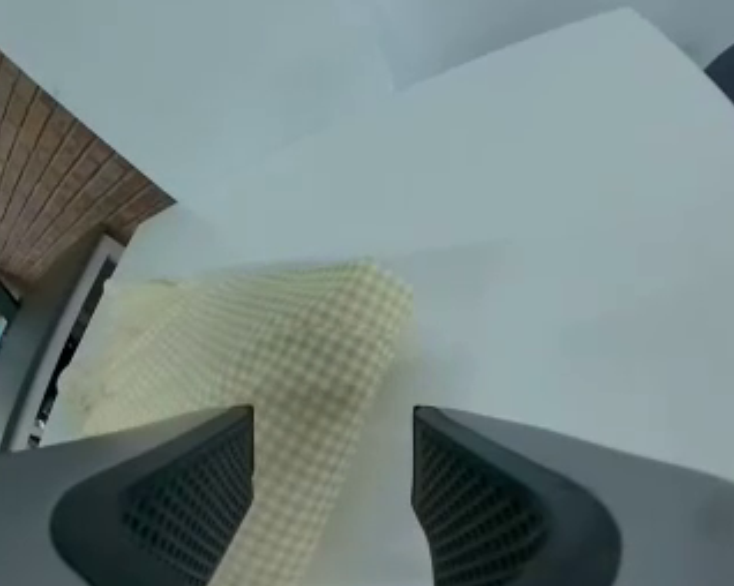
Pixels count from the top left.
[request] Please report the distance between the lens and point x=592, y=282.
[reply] 14.9 cm
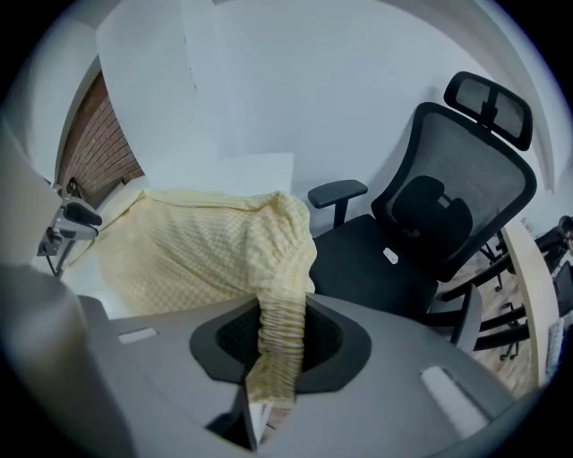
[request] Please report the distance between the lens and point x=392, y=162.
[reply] 49.5 cm
